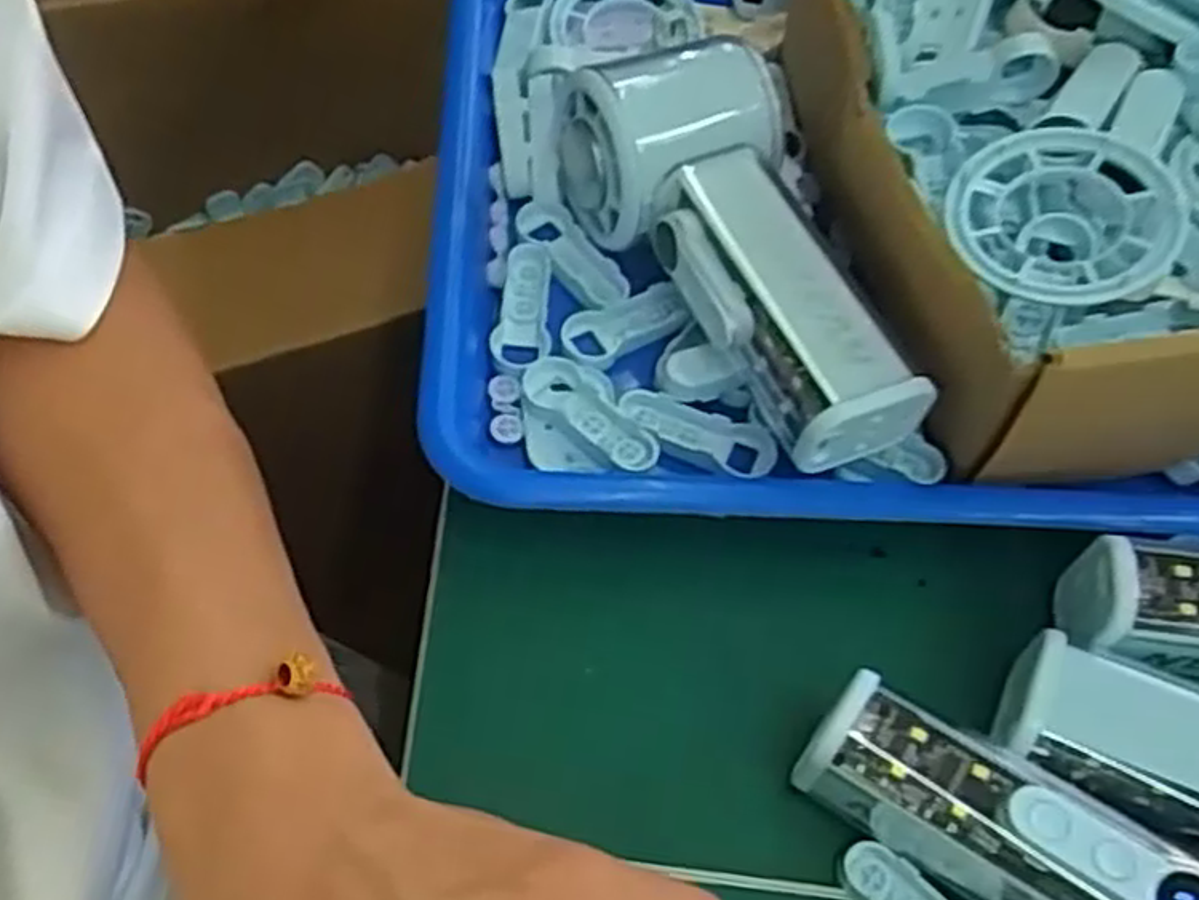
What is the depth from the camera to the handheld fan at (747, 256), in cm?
33.3
